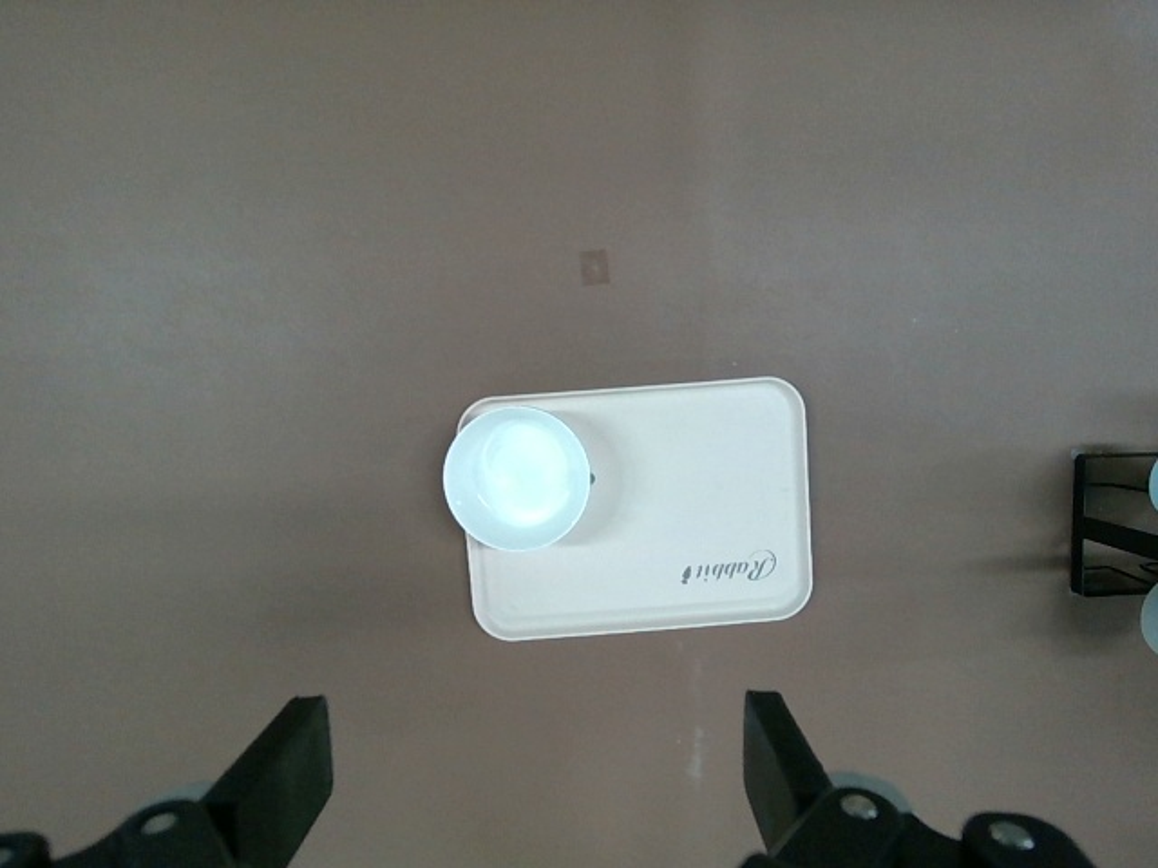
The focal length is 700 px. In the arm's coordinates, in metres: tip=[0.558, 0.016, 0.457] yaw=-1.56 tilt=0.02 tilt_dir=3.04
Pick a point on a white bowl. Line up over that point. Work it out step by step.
White bowl: at (516, 471)
Spot straight below the gripper: (574, 461)
Error right in the picture ≈ -0.049 m
Error up in the picture ≈ -0.009 m
Picture right, in the arm's axes = (cos(yaw), sin(yaw)) = (cos(-1.56), sin(-1.56)) = (0.011, -1.000)
Picture up, in the arm's axes = (-sin(yaw), cos(yaw)) = (1.000, 0.011)
Move = error right * picture right + error up * picture up = -0.049 * (0.011, -1.000) + (-0.009) * (1.000, 0.011) = (-0.010, 0.049) m
Goal = tip + move = (0.558, 0.016) + (-0.010, 0.049) = (0.548, 0.065) m
Length of the move = sqrt((-0.010)^2 + 0.049^2) = 0.050 m
Lined up already (within 0.02 m)? 0.050 >= 0.02, so no
